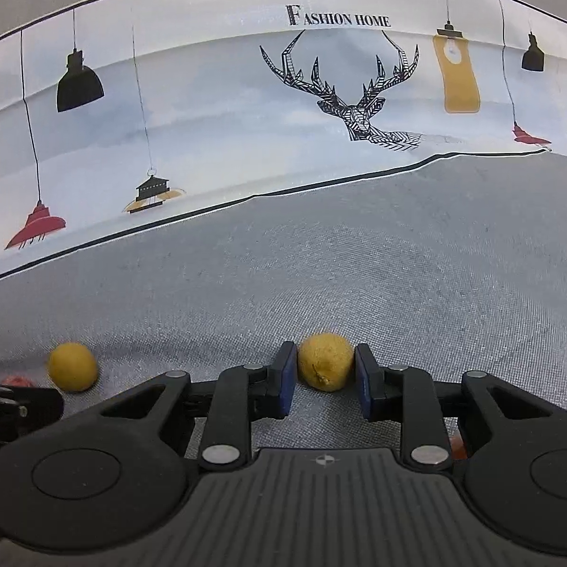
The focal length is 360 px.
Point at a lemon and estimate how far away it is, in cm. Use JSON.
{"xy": [326, 361], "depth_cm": 12.7}
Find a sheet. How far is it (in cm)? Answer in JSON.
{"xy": [236, 117], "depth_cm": 33.6}
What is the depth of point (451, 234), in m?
0.231
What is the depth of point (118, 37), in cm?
25.9
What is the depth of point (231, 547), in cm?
3.5
